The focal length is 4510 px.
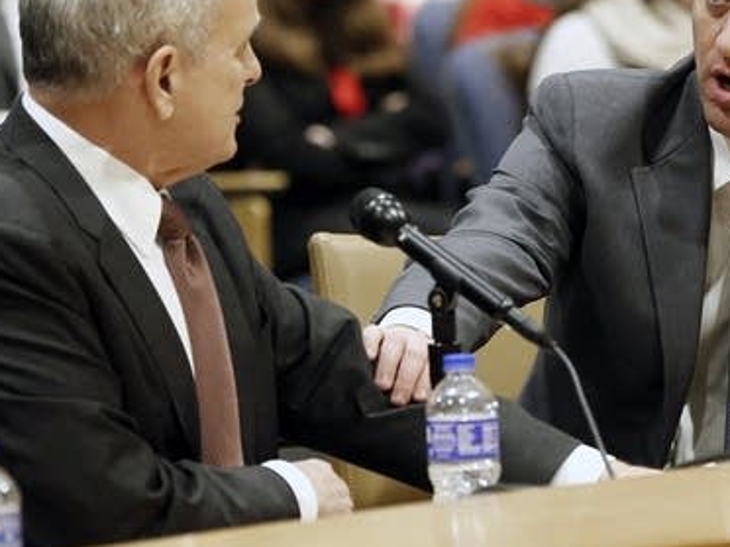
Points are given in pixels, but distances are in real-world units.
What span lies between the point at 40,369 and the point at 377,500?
1.64 m

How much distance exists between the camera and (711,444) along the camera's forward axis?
21.2 ft

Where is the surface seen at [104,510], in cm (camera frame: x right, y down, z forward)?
(-29, 26, 496)

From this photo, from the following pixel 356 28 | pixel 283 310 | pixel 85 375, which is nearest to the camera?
pixel 85 375

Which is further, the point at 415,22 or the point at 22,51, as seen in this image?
the point at 415,22

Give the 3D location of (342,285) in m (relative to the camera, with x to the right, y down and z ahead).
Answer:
(-0.03, 0.02, 6.67)

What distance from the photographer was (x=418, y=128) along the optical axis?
458 inches

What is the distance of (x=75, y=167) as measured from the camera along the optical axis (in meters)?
5.33

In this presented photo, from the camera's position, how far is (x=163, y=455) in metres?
5.41

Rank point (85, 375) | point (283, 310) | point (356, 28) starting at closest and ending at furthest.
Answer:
1. point (85, 375)
2. point (283, 310)
3. point (356, 28)

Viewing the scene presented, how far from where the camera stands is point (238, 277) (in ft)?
19.1

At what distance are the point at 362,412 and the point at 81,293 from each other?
31.9 inches

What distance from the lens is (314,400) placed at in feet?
19.5

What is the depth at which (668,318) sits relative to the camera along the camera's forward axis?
20.9 ft

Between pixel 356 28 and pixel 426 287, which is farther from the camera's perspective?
pixel 356 28

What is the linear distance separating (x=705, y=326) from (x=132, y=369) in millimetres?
1423

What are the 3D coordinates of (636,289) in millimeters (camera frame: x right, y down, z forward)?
(386, 22, 6402)

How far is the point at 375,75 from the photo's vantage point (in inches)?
458

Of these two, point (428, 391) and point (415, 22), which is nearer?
point (428, 391)

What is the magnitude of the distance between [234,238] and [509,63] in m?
4.81

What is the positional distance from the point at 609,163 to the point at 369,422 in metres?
0.79

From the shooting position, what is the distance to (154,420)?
532 centimetres

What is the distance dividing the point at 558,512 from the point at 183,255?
1.04 metres
